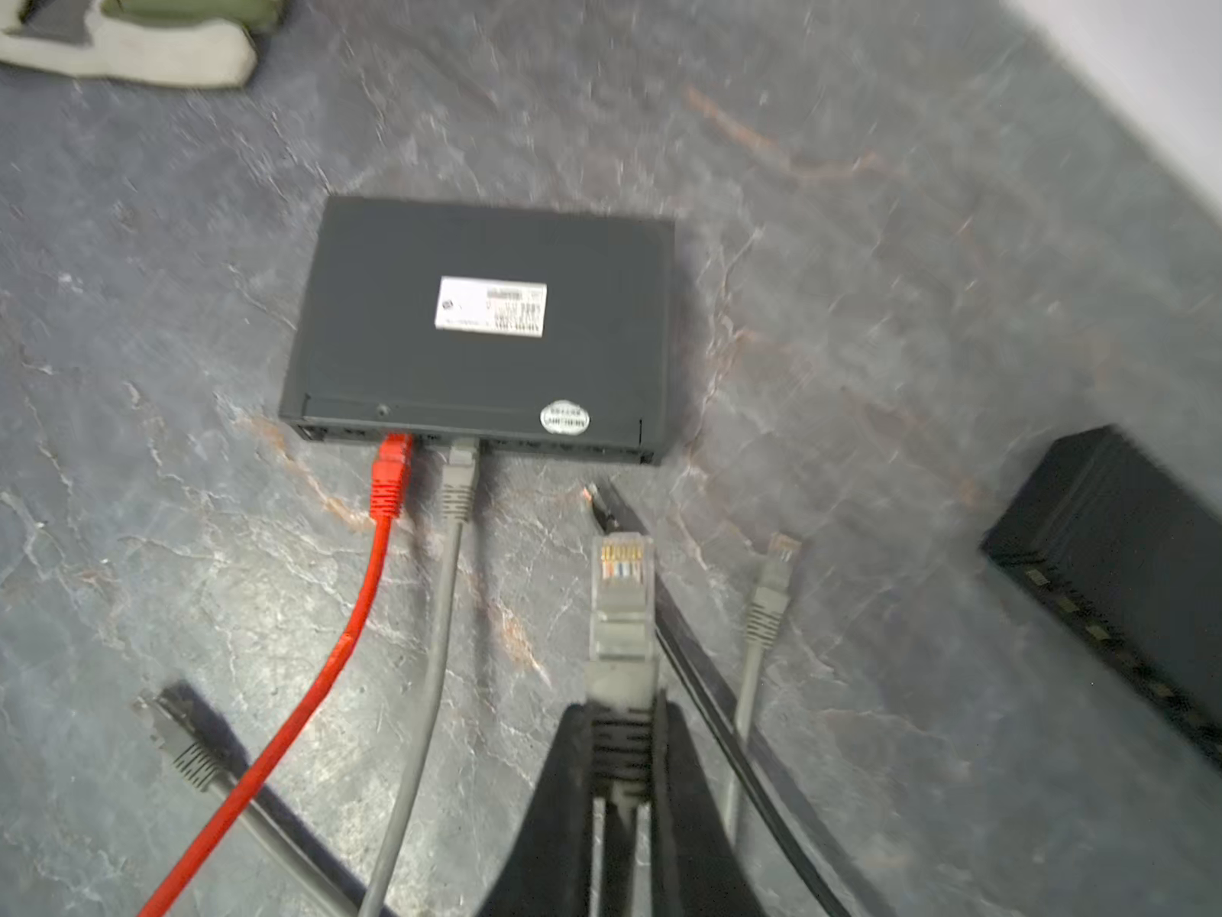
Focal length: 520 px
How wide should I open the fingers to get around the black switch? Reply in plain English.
10 centimetres, roughly.

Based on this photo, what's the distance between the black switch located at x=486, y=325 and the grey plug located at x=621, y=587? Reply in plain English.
15 centimetres

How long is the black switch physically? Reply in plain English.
I'd guess 16 centimetres.

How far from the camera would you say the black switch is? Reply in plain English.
Roughly 22 centimetres.

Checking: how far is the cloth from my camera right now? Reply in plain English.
Approximately 27 centimetres.

